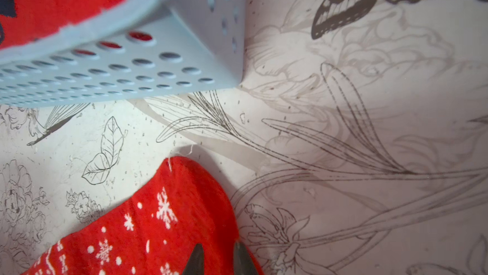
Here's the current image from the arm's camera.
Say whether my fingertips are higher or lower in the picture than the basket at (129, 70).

Lower.

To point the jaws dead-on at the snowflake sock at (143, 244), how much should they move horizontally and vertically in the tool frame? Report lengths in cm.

Left by 5.3 cm and down by 2.8 cm.

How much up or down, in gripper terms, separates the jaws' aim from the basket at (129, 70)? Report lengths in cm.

Up by 7.8 cm.

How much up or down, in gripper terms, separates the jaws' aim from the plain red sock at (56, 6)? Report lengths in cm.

Up by 11.2 cm.

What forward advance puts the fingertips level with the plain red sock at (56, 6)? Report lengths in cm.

About 10.0 cm.

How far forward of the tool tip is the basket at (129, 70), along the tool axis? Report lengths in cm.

About 3.6 cm.

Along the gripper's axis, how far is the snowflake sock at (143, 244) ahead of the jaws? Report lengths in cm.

About 2.7 cm.

